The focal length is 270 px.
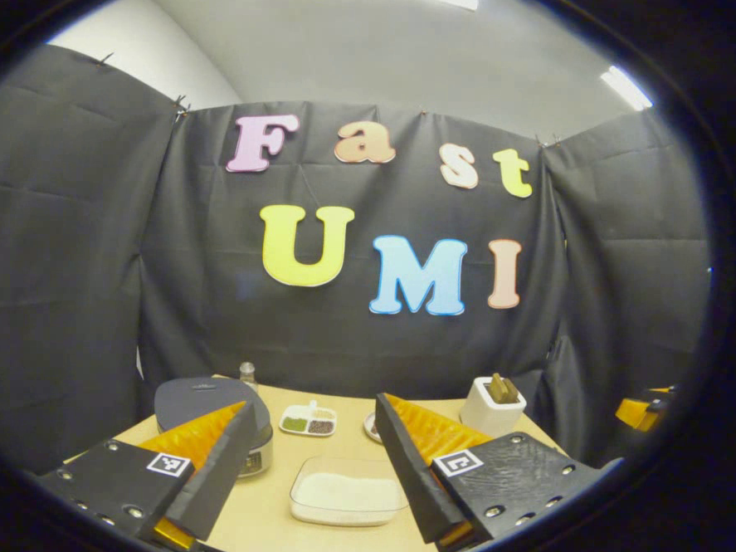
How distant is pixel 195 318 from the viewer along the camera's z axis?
0.857m

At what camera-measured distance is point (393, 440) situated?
4.41 inches

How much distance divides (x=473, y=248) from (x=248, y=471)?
1.036 metres

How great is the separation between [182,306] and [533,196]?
159.2cm

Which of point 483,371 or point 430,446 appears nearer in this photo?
point 430,446

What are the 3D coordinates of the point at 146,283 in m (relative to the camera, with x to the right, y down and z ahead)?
(-0.884, 0.036, 0.797)

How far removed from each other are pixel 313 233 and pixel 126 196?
0.794m

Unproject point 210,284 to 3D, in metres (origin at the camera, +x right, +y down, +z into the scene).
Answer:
(-0.596, 0.037, 0.882)

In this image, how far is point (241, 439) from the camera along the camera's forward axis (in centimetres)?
11.1

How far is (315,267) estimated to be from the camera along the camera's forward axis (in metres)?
0.919

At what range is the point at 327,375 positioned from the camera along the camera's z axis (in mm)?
899

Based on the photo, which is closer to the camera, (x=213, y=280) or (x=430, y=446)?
(x=430, y=446)

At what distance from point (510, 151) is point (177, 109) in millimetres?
1662

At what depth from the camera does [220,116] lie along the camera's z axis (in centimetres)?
90.1

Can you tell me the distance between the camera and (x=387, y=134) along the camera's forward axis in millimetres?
941

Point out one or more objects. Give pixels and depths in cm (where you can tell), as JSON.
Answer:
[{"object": "rice cooker", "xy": [199, 404], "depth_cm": 40.5}, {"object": "tabletop", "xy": [266, 520]}]

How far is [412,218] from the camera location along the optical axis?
0.954 m

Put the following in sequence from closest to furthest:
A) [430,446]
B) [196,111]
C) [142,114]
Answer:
[430,446] → [142,114] → [196,111]
